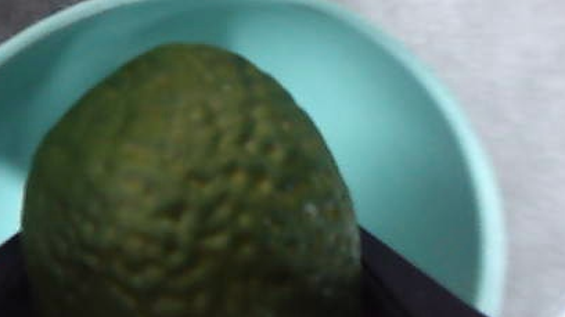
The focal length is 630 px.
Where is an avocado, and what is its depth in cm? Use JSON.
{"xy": [193, 247], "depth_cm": 7.5}
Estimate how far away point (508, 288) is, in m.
0.20
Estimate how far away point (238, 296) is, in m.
0.07
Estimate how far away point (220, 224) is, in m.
0.08
